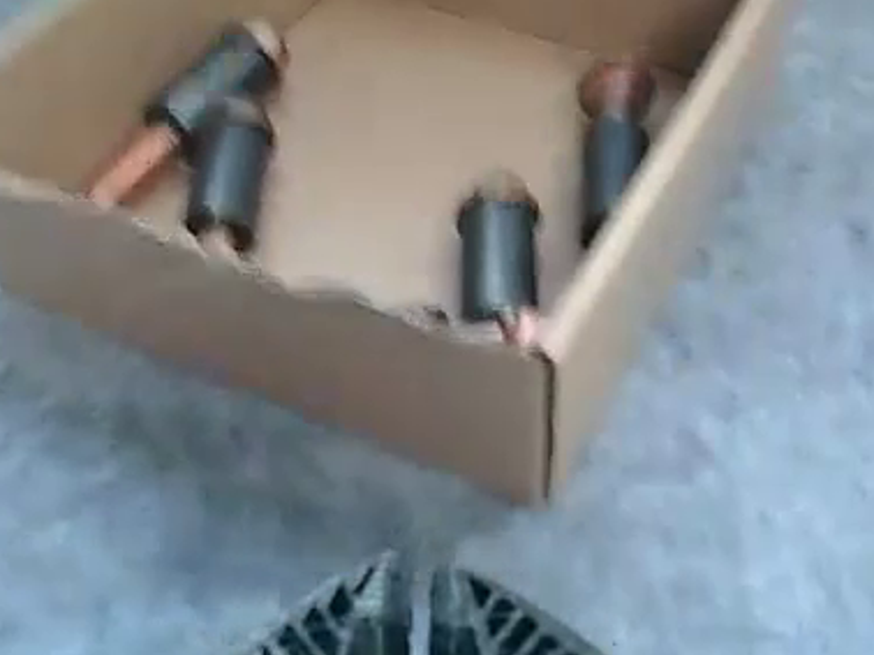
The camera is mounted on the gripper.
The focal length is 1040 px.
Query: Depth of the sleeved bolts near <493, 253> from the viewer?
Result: approx. 23 cm
